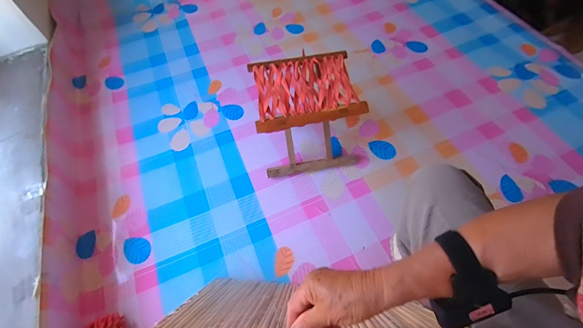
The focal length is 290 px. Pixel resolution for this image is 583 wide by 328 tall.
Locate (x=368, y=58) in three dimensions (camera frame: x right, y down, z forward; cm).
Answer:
(30.4, -41.6, 114.1)

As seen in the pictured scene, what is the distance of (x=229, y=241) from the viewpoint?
0.803 m

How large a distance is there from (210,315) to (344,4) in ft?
4.369

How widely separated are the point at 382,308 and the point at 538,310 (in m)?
0.217

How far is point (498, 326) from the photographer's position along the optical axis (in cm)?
35.0

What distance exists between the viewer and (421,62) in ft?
3.517

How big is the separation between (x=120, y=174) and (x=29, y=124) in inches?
10.85

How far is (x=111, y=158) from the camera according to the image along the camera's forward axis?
0.938m

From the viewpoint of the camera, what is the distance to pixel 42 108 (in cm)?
87.5

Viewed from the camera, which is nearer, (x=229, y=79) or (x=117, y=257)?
(x=117, y=257)

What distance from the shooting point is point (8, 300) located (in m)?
0.610

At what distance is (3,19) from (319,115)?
1062 millimetres

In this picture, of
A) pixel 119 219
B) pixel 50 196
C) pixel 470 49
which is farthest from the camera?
pixel 470 49

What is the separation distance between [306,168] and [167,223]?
1.436ft

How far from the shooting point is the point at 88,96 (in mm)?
1062

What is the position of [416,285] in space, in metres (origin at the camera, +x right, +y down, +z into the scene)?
(0.116, 0.113, 0.270)

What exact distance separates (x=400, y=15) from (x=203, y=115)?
0.909 meters

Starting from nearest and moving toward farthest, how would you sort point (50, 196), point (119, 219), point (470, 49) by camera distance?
point (50, 196)
point (119, 219)
point (470, 49)

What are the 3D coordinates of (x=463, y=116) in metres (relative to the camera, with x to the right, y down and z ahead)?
(0.567, -0.158, 0.954)

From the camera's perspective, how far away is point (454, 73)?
1.034 m

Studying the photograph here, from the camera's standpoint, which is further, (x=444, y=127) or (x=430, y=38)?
(x=430, y=38)

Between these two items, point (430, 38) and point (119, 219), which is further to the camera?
point (430, 38)

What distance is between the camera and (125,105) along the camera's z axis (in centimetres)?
104.4
